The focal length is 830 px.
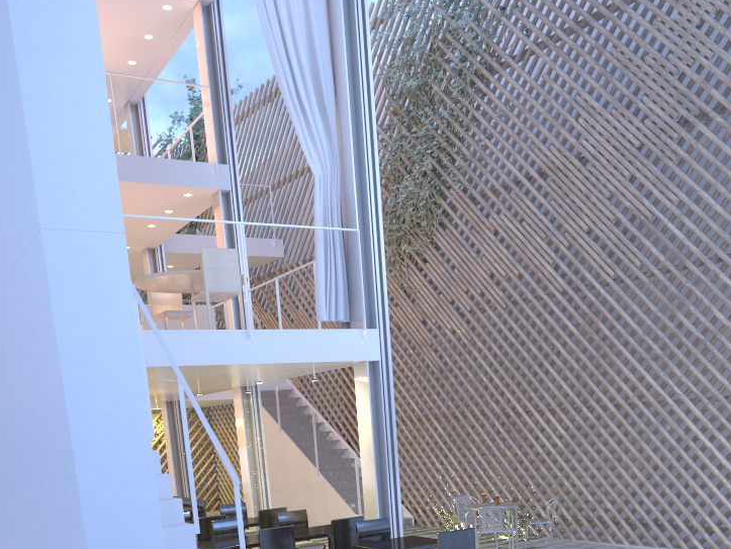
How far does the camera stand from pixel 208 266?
4449 mm

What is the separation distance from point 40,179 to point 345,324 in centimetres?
281

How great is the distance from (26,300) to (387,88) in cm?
533

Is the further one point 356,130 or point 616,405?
point 616,405

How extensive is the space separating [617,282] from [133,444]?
4.17m

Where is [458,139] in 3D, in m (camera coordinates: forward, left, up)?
(6.92, -0.69, 0.92)

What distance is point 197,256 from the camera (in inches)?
336

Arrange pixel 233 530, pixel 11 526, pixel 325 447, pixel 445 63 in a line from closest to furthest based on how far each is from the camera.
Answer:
1. pixel 11 526
2. pixel 233 530
3. pixel 445 63
4. pixel 325 447

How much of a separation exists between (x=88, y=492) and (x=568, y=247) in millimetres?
4460

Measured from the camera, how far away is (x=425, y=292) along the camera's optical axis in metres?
7.06

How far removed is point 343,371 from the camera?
7951mm

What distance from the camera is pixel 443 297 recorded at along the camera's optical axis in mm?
6862

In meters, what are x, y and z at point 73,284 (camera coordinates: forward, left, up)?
(2.10, 0.68, -0.03)

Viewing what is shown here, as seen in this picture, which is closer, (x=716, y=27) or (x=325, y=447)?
(x=716, y=27)

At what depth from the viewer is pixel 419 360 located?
7060 mm

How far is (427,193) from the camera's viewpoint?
687 centimetres

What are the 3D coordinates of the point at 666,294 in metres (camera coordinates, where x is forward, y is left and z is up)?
(6.68, -2.29, -0.15)

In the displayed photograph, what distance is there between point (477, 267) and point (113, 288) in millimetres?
4656

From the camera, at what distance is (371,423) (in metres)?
4.58

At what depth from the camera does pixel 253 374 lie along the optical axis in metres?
5.07

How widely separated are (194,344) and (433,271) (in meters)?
3.13

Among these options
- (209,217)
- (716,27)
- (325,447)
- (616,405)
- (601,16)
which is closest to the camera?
(716,27)

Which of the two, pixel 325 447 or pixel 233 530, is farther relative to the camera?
pixel 325 447
